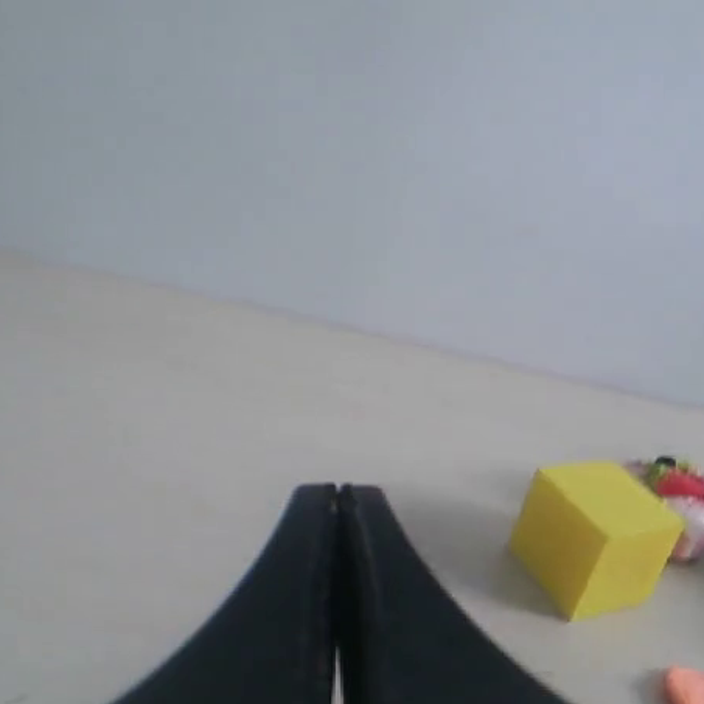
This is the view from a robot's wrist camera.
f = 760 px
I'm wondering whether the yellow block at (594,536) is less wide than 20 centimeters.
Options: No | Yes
Yes

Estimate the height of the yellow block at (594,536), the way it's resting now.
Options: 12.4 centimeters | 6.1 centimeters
6.1 centimeters

